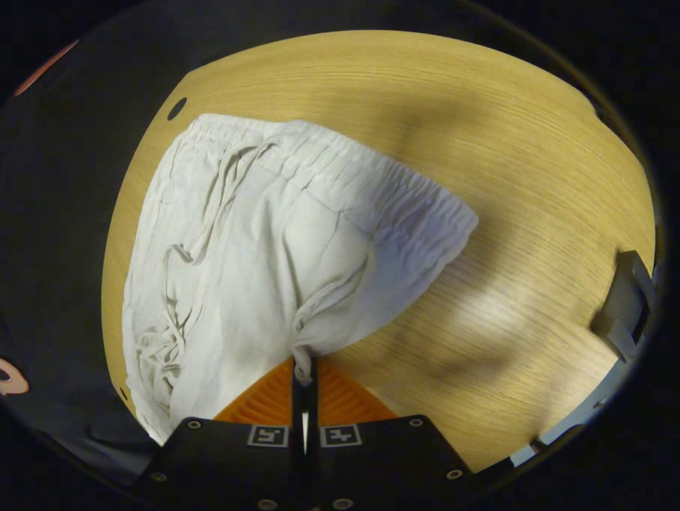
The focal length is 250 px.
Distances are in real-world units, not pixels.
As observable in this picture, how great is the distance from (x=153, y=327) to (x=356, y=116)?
0.304m

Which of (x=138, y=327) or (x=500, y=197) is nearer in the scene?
(x=500, y=197)

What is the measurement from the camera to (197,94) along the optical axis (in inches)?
9.72

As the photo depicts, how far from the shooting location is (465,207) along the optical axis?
0.342 feet

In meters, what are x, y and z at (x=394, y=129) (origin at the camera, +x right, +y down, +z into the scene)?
(0.038, -0.088, 0.128)

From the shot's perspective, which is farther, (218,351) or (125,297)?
(125,297)

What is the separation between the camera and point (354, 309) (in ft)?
0.397

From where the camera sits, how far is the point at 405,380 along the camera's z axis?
0.372 feet

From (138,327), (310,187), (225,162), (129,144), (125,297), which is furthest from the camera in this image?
(129,144)

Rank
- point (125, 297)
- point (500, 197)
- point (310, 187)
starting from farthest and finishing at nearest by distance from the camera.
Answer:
1. point (125, 297)
2. point (310, 187)
3. point (500, 197)

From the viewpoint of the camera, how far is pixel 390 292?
11.6cm

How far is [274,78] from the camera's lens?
17.7 centimetres

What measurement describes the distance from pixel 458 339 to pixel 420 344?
0.067ft

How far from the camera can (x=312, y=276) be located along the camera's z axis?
0.429ft

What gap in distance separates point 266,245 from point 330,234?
0.041m

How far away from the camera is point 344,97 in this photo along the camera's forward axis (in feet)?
0.472

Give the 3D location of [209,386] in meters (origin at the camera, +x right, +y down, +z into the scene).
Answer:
(-0.104, 0.127, 0.150)

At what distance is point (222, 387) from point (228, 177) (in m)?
0.191

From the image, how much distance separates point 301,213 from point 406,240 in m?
0.063

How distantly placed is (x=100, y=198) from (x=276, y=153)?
1.594ft

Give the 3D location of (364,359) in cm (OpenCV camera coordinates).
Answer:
(1.6, 6.6, 12.3)

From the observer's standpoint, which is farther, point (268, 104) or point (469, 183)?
point (268, 104)

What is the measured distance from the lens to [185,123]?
240 mm
